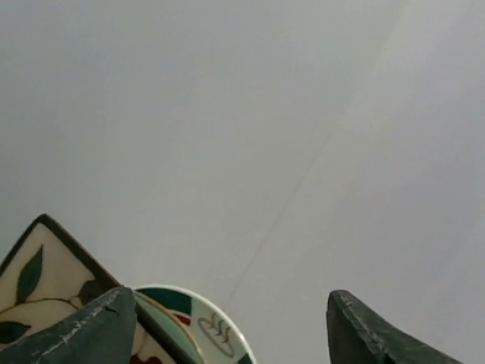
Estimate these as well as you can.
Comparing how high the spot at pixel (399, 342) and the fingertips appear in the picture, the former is lower.
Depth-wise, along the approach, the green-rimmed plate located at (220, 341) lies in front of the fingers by 0.09 metres.
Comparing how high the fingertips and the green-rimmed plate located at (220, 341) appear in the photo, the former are higher.
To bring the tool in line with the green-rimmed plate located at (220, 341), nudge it left.
